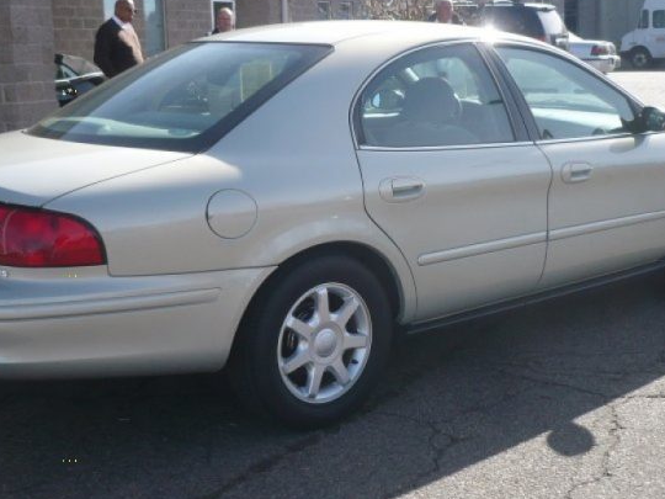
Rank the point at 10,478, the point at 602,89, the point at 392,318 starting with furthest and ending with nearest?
the point at 602,89, the point at 392,318, the point at 10,478

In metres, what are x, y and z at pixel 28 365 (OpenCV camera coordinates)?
(-1.02, 0.39, 3.48)

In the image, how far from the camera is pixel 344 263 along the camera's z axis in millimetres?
4057

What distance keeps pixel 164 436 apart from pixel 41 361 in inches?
30.6

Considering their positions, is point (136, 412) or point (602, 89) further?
point (602, 89)

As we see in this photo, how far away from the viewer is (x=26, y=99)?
10.1m

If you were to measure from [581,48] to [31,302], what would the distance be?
25609 millimetres

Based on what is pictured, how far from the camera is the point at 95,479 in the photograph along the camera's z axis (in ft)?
12.1

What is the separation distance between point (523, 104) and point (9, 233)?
2.50 metres

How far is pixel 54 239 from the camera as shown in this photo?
3.48 metres

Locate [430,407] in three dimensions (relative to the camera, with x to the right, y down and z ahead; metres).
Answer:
(0.41, 0.66, 4.41)

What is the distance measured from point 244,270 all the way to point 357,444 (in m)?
0.83

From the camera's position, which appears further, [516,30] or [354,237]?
[516,30]

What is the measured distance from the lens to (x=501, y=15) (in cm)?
1900

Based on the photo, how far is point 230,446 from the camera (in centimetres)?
399

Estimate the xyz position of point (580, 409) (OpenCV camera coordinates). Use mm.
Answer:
(1024, 660, 4351)

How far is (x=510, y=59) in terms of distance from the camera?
16.4 feet

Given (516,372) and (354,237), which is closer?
(354,237)

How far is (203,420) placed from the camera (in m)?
4.25

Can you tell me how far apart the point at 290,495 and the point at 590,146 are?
8.07ft

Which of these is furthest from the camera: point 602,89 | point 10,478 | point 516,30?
point 516,30

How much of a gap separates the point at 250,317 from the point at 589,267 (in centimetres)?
202

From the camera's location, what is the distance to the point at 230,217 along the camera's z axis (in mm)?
3718
